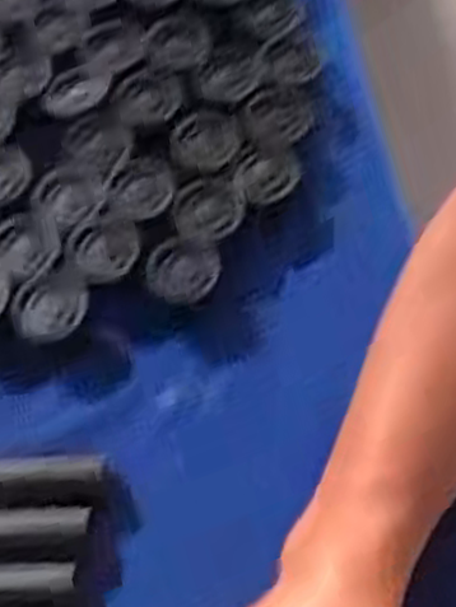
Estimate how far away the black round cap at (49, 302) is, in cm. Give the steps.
Edges: (10, 307), (88, 307)
Actual size ~ 3.9 cm
Apparent size = 88 - 10 = 78 px
Focal length ~ 960 px
Depth = focal length * actual size / apparent size = 960 * 3.9 / 78 = 48.0 cm
